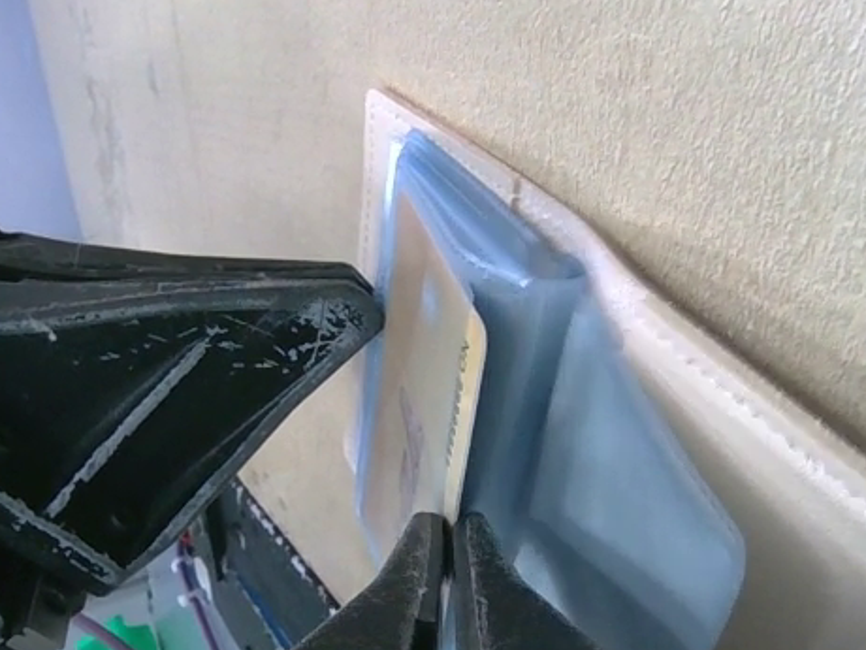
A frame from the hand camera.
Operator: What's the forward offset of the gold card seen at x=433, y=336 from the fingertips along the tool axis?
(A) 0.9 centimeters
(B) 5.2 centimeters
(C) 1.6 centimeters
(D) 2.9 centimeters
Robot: D
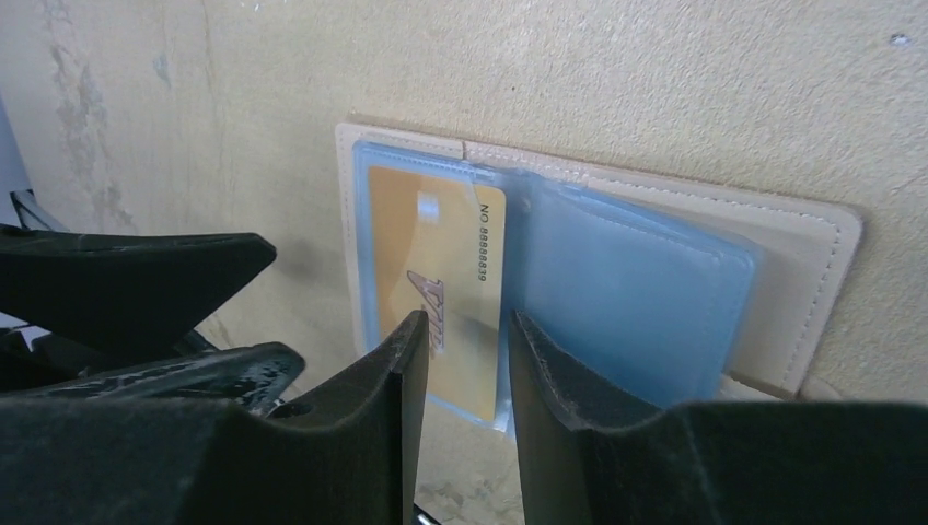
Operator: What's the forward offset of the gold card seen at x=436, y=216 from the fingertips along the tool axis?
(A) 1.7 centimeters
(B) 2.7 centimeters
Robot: B
